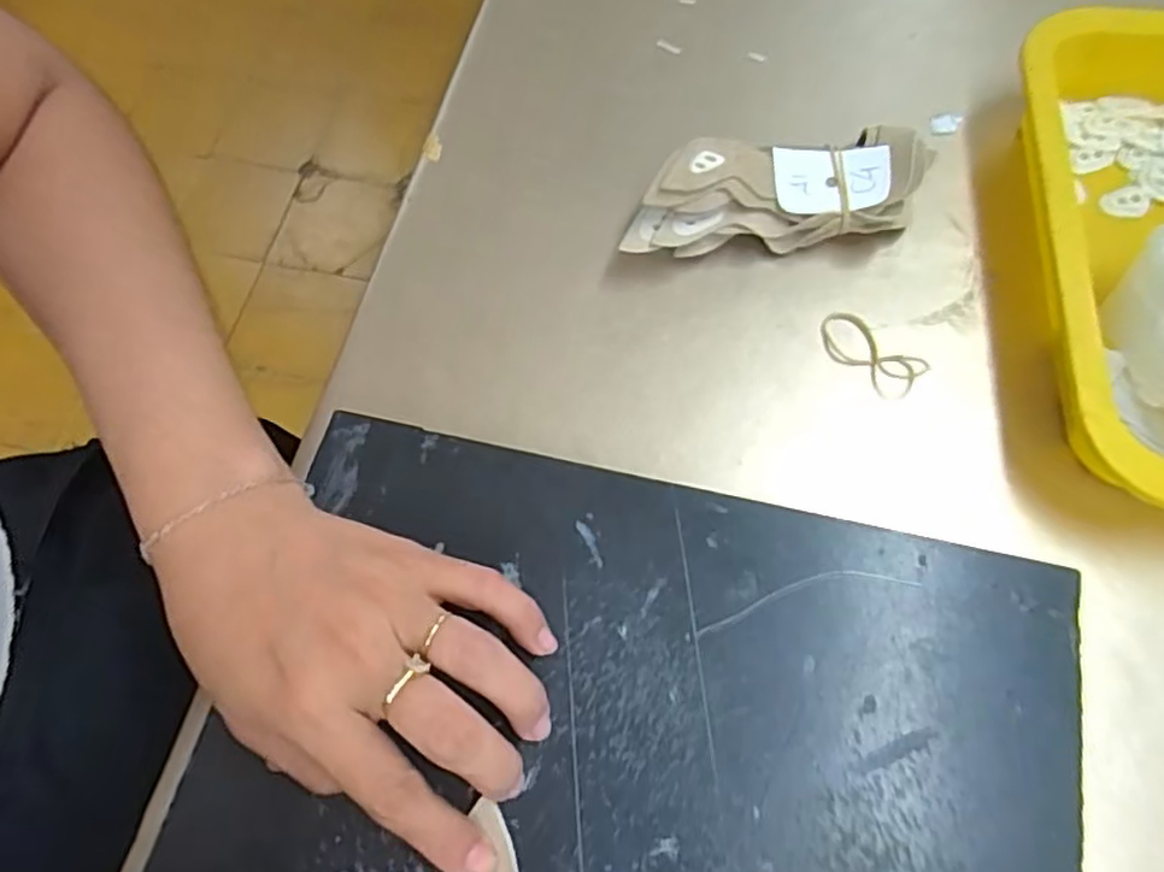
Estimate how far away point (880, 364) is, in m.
0.34
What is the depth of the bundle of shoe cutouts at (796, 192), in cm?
35.9
